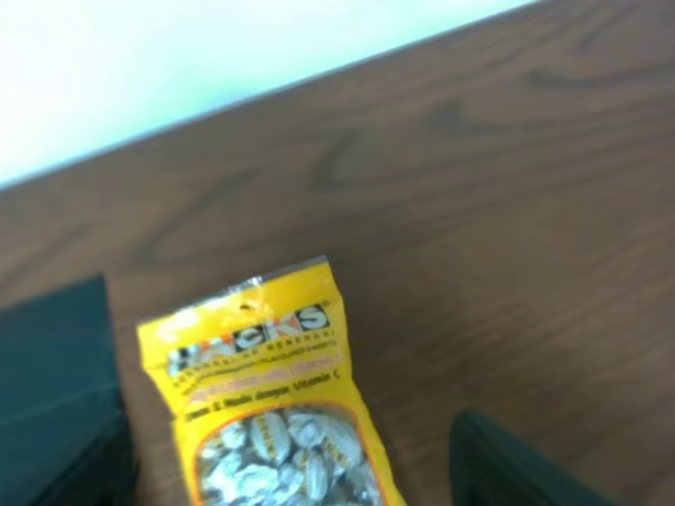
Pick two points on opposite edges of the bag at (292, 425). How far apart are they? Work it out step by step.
True size ≈ 9.0 cm
Edges: (181, 463), (361, 402)
Apparent size = √((361 − 181)² + (463 − 402)²) = 190 px
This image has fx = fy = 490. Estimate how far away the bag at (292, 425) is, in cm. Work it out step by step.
Distance from the camera = focal length × true size / apparent size = 490 × 9.0 / 190 = 23.2 cm
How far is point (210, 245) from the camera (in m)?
0.319
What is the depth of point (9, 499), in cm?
6.4
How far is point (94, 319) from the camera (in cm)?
30.5
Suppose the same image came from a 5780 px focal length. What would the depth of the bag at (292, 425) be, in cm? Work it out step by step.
Distance from the camera = focal length × true size / apparent size = 5780 × 9.0 / 190 = 273.8 cm
